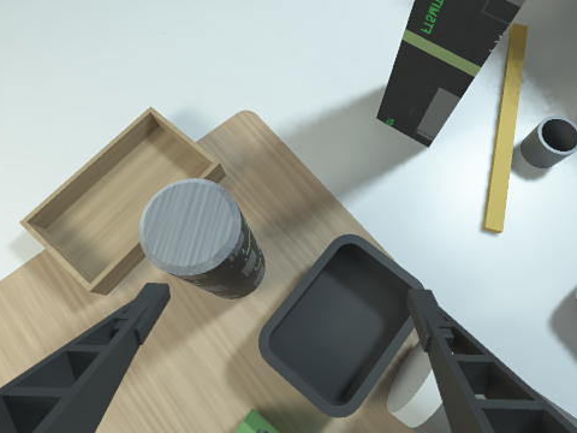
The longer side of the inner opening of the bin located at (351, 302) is 10.0 cm.
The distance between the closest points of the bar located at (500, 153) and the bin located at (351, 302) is 8.9 cm.
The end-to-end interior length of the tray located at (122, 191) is 13.4 cm.
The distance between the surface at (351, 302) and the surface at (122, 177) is 23.2 cm.
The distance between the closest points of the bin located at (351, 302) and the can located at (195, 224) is 2.7 cm.
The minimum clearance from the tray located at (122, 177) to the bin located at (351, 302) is 11.8 cm.
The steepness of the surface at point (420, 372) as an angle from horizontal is 90 degrees.
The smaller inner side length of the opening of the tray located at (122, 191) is 7.7 cm.
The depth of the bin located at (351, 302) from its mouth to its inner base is 3.2 cm.
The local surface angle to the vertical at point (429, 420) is 46 degrees.
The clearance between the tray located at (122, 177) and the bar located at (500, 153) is 23.6 cm.
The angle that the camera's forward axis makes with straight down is 18 degrees.
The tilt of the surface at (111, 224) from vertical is 90 degrees.
